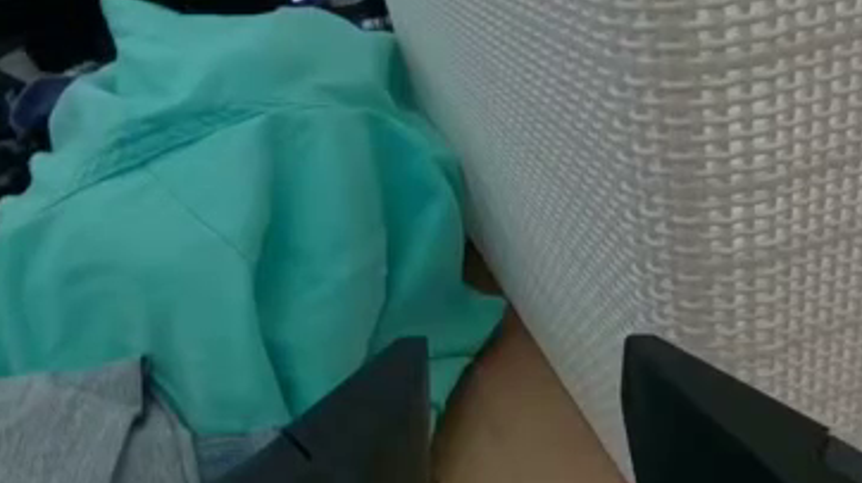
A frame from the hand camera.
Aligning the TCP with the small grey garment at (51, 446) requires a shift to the left.
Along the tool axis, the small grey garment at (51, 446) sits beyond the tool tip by 10.3 centimeters.
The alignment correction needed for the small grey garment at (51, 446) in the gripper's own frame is 13.3 centimeters to the left and 8.7 centimeters down.
